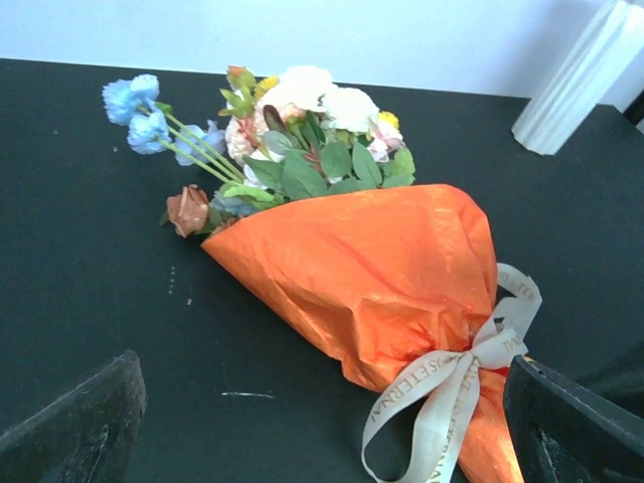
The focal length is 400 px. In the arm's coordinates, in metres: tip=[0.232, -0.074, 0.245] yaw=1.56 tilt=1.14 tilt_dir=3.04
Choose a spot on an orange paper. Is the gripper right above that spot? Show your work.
Orange paper: at (380, 276)
Spot straight below the gripper: below the picture
Error right in the picture ≈ 0.071 m
Error up in the picture ≈ 0.142 m
Picture right, in the arm's axes = (cos(yaw), sin(yaw)) = (cos(1.56), sin(1.56)) = (0.011, 1.000)
Picture up, in the arm's axes = (-sin(yaw), cos(yaw)) = (-1.000, 0.011)
Move = error right · picture right + error up · picture up = 0.071 · (0.011, 1.000) + 0.142 · (-1.000, 0.011) = (-0.141, 0.073) m
New position = tip + move = (0.232, -0.074) + (-0.141, 0.073) = (0.091, -0.001) m
Distance to move = √((-0.141)² + 0.073²) = 0.159 m
Lined up (within 0.02 m)? 0.159 ≥ 0.02, so no
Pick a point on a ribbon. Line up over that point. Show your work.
Ribbon: at (444, 374)
Spot straight below the gripper: below the picture
Error right in the picture ≈ 0.125 m
Error up in the picture ≈ 0.077 m
Picture right, in the arm's axes = (cos(yaw), sin(yaw)) = (cos(1.56), sin(1.56)) = (0.011, 1.000)
Picture up, in the arm's axes = (-sin(yaw), cos(yaw)) = (-1.000, 0.011)
Move = error right · picture right + error up · picture up = 0.125 · (0.011, 1.000) + 0.077 · (-1.000, 0.011) = (-0.076, 0.126) m
New position = tip + move = (0.232, -0.074) + (-0.076, 0.126) = (0.156, 0.052) m
Distance to move = √((-0.076)² + 0.126²) = 0.147 m
Lined up before moving (within 0.02 m)? 0.147 ≥ 0.02, so no
